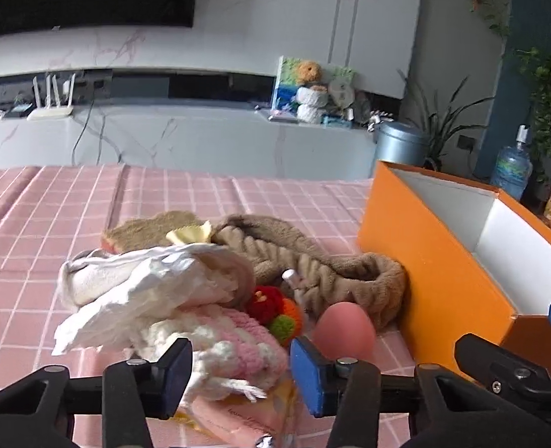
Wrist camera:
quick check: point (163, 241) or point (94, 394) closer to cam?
Point (94, 394)
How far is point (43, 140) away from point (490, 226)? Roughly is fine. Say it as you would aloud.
Sixty inches
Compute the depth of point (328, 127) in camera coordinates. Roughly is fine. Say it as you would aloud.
Sixty-six inches
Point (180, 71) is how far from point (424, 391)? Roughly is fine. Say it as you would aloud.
Sixty-nine inches
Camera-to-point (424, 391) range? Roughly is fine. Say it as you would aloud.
Three inches
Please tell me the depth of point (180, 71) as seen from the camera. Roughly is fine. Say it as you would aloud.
Sixty-three inches
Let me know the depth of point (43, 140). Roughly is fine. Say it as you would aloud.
Fifty-one inches
